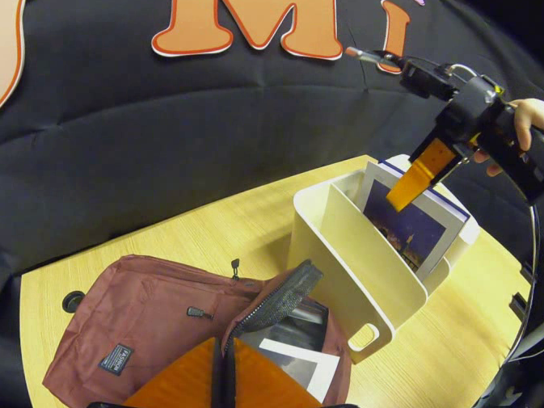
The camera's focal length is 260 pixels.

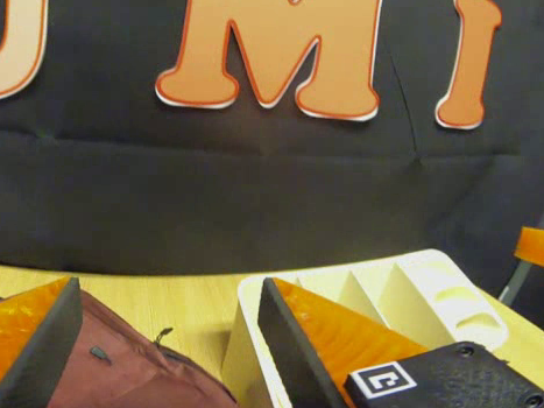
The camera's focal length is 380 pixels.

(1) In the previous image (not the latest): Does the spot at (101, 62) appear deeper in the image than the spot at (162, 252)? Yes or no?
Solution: no
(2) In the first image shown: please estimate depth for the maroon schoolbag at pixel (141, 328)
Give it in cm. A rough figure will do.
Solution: 29
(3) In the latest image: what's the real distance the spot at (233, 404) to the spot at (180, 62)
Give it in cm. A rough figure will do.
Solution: 55
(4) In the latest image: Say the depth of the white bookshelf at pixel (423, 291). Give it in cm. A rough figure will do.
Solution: 53
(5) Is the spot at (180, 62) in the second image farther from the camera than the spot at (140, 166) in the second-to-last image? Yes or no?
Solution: yes
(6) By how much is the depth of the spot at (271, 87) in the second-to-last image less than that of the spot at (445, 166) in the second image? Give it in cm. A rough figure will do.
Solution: 36
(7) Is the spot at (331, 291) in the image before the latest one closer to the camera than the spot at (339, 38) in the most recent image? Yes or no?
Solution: yes
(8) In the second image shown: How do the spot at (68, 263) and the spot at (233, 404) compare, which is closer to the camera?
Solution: spot at (233, 404)
